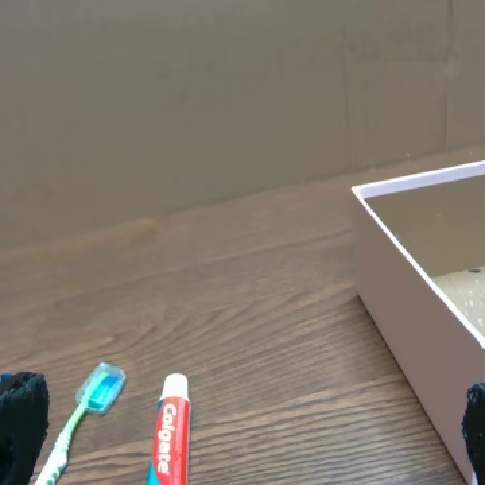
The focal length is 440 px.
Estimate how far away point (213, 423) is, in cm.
29.5
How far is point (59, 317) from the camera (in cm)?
43.8
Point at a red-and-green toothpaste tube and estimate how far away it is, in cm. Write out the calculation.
Pixel: (167, 453)
Opposite edges: (155, 428), (189, 431)
Apparent span = √((189 - 155)² + (431 - 428)²) = 34 px
Real span ≈ 2.1 cm
Depth = focal length · real span / apparent span = 440 · 2.1 / 34 = 27.2 cm
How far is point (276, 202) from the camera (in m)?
0.583
